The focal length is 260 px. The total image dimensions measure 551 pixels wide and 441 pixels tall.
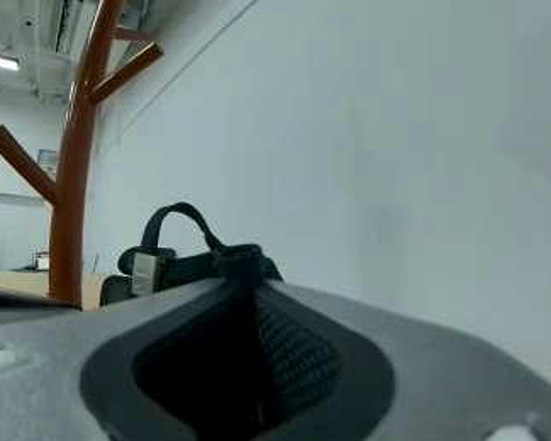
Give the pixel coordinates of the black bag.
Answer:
[214,262]

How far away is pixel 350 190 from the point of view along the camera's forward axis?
584 millimetres

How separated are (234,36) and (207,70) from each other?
0.741 ft

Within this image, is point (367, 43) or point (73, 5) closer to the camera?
point (367, 43)

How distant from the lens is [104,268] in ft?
8.423

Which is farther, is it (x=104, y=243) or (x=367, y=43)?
(x=104, y=243)

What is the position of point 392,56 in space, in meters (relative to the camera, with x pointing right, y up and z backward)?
(0.277, 0.352, -0.479)

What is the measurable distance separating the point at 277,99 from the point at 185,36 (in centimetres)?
106.3

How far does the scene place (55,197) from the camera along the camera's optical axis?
7.26 inches

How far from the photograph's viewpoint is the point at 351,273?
23.19 inches

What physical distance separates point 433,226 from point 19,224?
4563mm

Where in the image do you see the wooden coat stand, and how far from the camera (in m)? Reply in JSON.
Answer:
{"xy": [89, 122], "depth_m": 0.204}

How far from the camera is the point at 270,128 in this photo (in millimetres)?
759

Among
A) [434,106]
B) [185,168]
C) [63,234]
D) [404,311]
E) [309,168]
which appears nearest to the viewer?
[63,234]

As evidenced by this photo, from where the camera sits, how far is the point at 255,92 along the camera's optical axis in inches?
31.68

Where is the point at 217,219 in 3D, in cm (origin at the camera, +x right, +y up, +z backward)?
(-21.5, -0.1, -96.0)

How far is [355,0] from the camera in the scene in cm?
51.4

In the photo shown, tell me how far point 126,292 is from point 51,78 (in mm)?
3445

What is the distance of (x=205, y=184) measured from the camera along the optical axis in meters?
1.024
